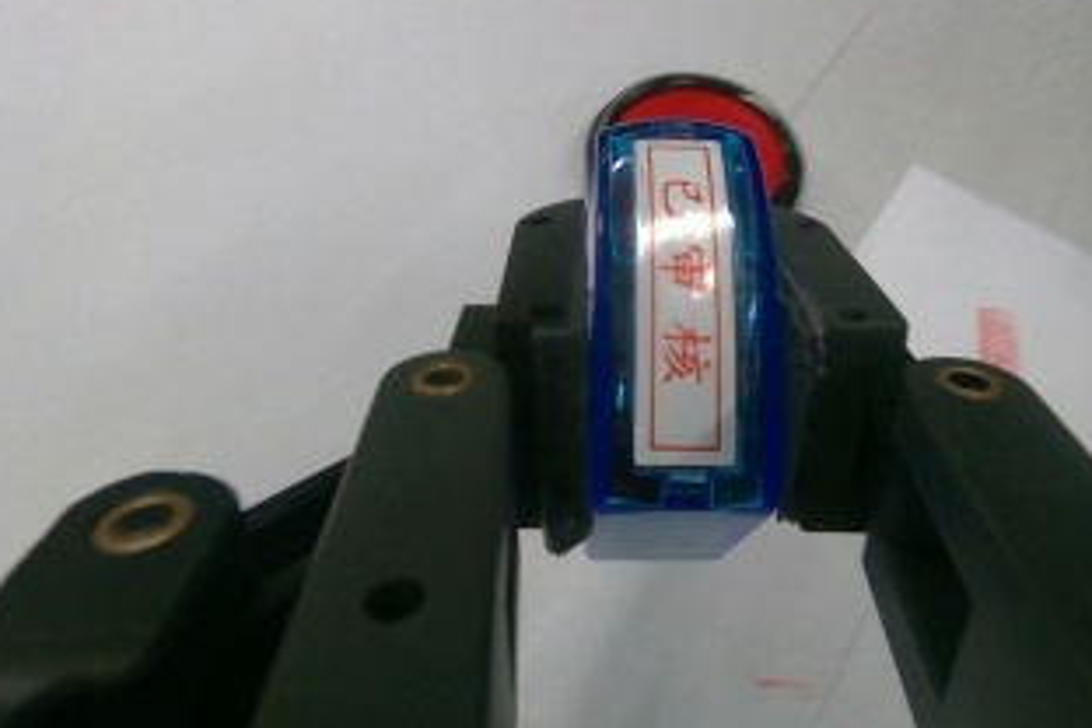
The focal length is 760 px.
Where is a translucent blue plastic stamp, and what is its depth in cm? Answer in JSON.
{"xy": [687, 330], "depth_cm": 9.6}
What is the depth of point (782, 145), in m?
0.240
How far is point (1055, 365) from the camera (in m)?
0.219
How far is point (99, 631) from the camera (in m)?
0.051
